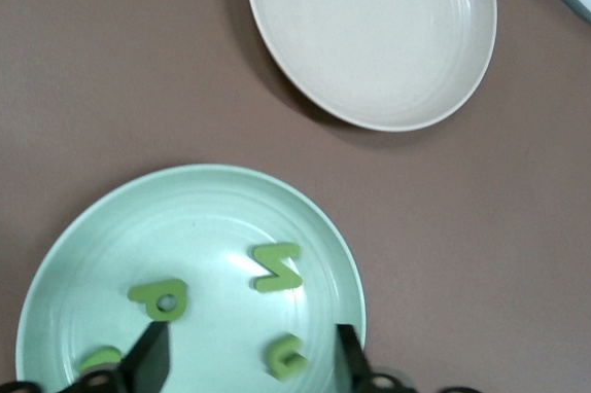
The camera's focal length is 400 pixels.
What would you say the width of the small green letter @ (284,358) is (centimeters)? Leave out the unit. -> 2.3
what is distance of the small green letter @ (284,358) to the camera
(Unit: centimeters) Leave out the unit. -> 25.8
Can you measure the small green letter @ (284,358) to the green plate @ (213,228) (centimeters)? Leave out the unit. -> 9.6
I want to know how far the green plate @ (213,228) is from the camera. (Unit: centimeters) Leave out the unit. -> 24.8
